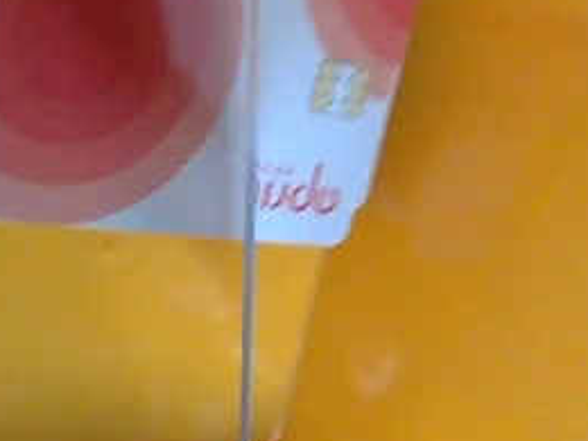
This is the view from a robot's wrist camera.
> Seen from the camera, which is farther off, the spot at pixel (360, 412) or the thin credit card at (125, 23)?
the spot at pixel (360, 412)
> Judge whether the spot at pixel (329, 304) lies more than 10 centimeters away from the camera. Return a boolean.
true
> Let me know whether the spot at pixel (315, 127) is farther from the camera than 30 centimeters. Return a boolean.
false
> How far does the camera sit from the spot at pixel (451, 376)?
15.7 centimeters
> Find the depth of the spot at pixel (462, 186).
15.5 centimeters
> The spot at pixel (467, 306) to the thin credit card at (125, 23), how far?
7.5 centimeters
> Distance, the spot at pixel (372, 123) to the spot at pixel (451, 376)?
4.6 centimeters
